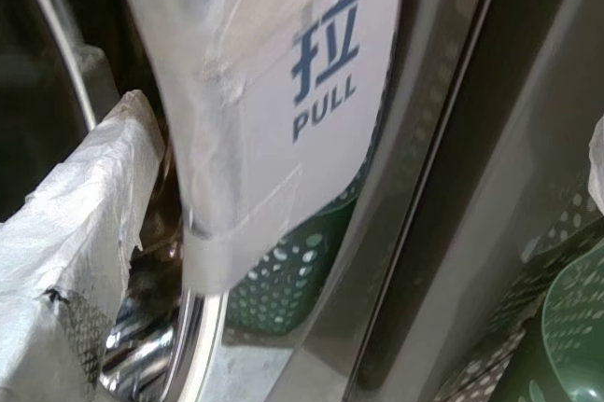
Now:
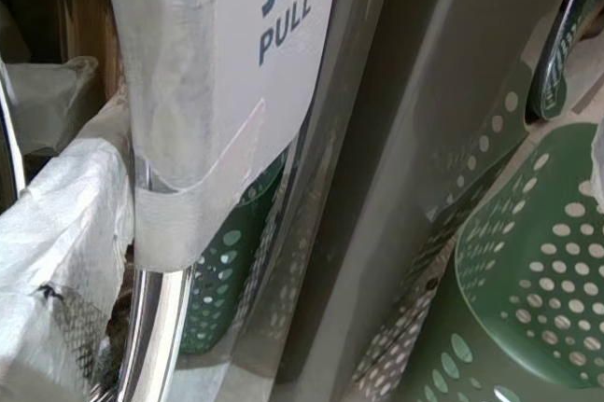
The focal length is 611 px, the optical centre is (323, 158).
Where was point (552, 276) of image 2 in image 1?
out of view
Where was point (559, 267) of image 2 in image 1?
out of view
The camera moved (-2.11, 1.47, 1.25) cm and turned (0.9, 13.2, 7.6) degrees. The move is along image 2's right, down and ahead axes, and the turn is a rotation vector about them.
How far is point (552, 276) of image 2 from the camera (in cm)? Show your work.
Match in image 1: out of view, so can't triangulate
Depth by eye: about 59.3 cm
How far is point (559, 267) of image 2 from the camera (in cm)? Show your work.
Match in image 1: out of view, so can't triangulate
Depth by eye: about 58.5 cm
